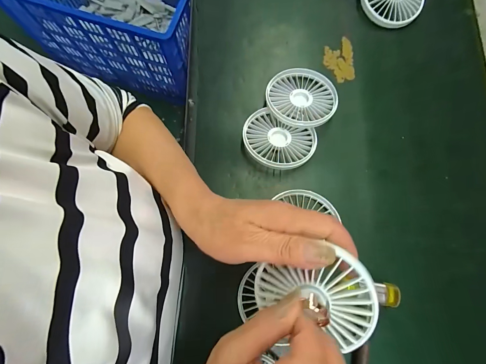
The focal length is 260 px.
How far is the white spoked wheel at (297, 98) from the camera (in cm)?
32.7
